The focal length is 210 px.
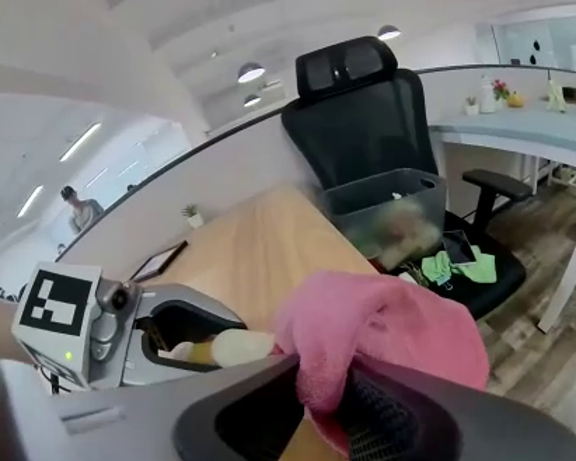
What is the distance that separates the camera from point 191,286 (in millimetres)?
403

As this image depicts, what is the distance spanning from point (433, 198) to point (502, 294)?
332 millimetres

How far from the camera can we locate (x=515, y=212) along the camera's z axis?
1063 millimetres

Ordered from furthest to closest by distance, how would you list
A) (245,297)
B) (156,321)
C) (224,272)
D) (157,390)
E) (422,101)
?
(422,101) → (224,272) → (245,297) → (156,321) → (157,390)

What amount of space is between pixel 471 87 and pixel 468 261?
1.018m

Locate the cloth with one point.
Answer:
(390, 327)

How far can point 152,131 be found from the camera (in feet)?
13.955

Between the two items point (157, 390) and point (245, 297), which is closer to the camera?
point (157, 390)

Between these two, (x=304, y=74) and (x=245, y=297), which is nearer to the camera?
(x=245, y=297)

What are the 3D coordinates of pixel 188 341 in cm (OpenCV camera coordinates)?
(-12.7, 13.1, 23.3)

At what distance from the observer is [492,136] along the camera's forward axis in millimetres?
505

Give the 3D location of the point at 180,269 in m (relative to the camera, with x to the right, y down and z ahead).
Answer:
(-0.273, 0.093, 0.511)

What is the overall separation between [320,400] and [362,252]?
0.523 meters

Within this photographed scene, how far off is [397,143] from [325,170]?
0.282 meters

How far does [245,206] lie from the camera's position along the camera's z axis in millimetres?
748

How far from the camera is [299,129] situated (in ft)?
2.410

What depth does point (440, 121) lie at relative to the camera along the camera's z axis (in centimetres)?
77.5

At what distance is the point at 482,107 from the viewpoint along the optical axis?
0.689 metres
